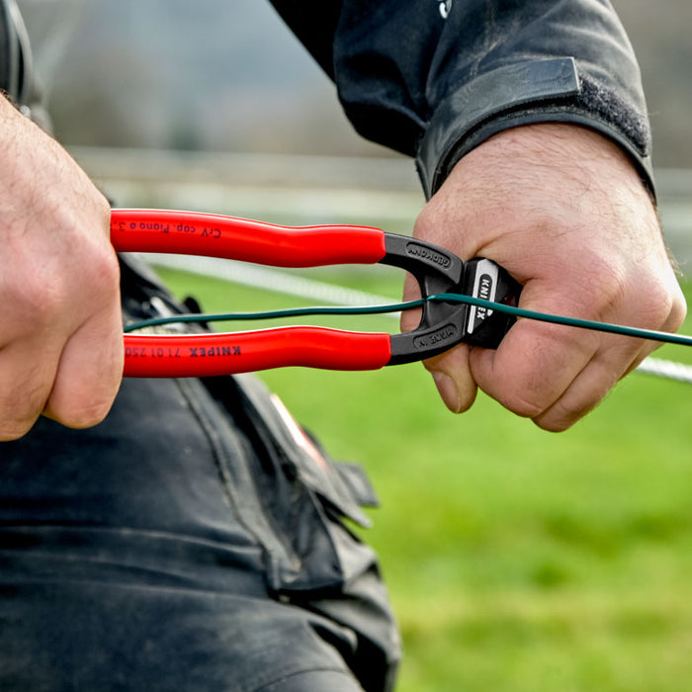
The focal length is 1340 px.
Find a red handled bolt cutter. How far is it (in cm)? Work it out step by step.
Position in the image: (309, 253)
Edge pixels: (114, 244), (514, 298)
Apparent size = √((514 - 114)² + (298 - 244)²) = 404 px
Physical size ≈ 17.3 cm
Distance from the camera = focal length × physical size / apparent size = 1340 × 17.3 / 404 = 57.4 cm
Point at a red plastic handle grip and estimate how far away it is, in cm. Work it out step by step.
Position in the image: (243, 238)
Edge pixels: (111, 228), (386, 250)
Apparent size = √((386 - 111)² + (250 - 228)²) = 276 px
Physical size ≈ 11.2 cm
Distance from the camera = focal length × physical size / apparent size = 1340 × 11.2 / 276 = 54.4 cm
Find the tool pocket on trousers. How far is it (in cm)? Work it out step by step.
Position in the image: (301, 494)
Edge pixels: (243, 376), (342, 585)
Apparent size = √((342 - 243)² + (585 - 376)²) = 231 px
Physical size ≈ 12.3 cm
Distance from the camera = focal length × physical size / apparent size = 1340 × 12.3 / 231 = 71.4 cm
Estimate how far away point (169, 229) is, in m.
0.533
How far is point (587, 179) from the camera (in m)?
0.581
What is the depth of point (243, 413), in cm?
72.9
